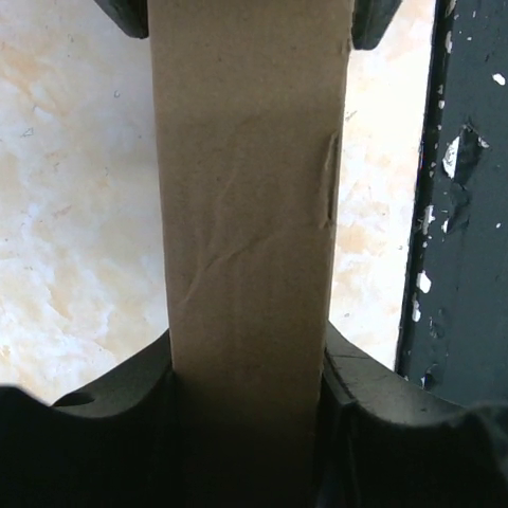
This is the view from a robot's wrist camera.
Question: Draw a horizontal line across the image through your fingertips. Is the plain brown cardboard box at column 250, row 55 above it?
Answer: yes

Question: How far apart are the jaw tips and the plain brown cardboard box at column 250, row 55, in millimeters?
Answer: 94

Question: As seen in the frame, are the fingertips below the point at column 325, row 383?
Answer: no

